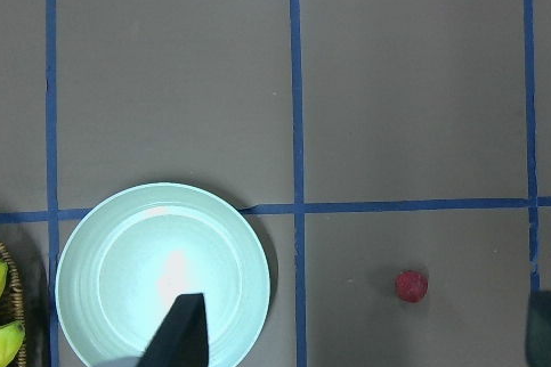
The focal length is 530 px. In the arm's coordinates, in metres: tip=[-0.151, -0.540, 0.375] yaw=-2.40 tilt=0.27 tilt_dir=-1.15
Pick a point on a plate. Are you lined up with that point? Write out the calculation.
Plate: at (154, 243)
Going straight down, the gripper lands at: (316, 233)
Error right in the picture ≈ -0.155 m
Error up in the picture ≈ -0.007 m
Picture right, in the arm's axes = (cos(yaw), sin(yaw)) = (cos(-2.40), sin(-2.40)) = (-0.737, -0.675)
Picture up, in the arm's axes = (-sin(yaw), cos(yaw)) = (0.675, -0.737)
Move = error right × picture right + error up × picture up = -0.155 × (-0.737, -0.675) + (-0.007) × (0.675, -0.737) = (0.110, 0.110) m
Target = tip + move = (-0.151, -0.540) + (0.110, 0.110) = (-0.041, -0.430) m
Length of the move = √(0.110² + 0.110²) = 0.156 m
Lined up (within 0.02 m)? 0.156 ≥ 0.02, so no
